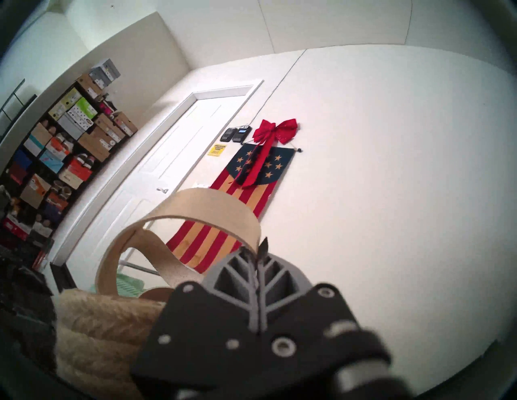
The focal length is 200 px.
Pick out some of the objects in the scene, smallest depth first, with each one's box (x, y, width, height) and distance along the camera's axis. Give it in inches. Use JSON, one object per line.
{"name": "green fabric", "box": [90, 273, 55, 24], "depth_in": 18.4}
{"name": "american flag banner", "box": [167, 144, 128, 129], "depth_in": 33.1}
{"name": "red bow", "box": [242, 119, 55, 69], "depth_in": 43.1}
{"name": "yellow sign", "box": [208, 144, 18, 12], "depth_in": 48.1}
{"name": "white door", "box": [66, 96, 177, 194], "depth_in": 57.5}

